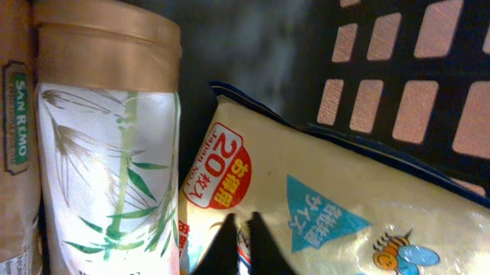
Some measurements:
Tell me how the hand must move, in its own frame, to be at the packet at <361, 220>. Reply in plain English. -> 4.1 centimeters to the right, 1.0 centimeters up and 0.7 centimeters back in the gripper frame.
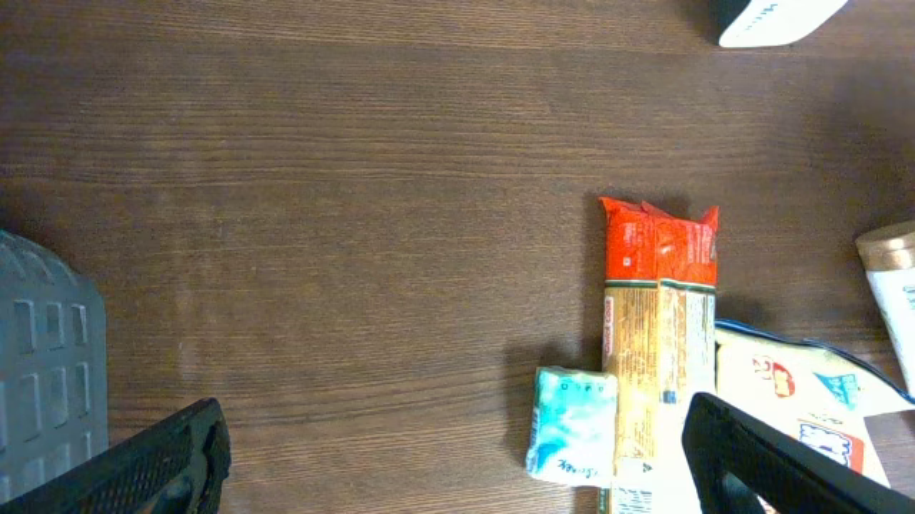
Tell me how the hand must move, in its own frame, to be at the white barcode scanner. Reply in plain English. -> 24.3 centimeters to the right, 8.1 centimeters up and 34.6 centimeters forward in the gripper frame.
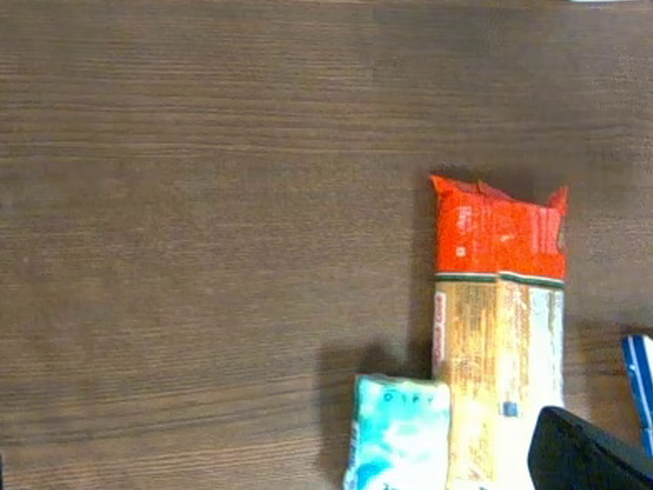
Tell me how the hand must move, in its own frame, to be at the packet at <397, 459>. Reply in plain English. -> 7.4 centimeters to the right, 17.3 centimeters down and 15.5 centimeters forward in the gripper frame.
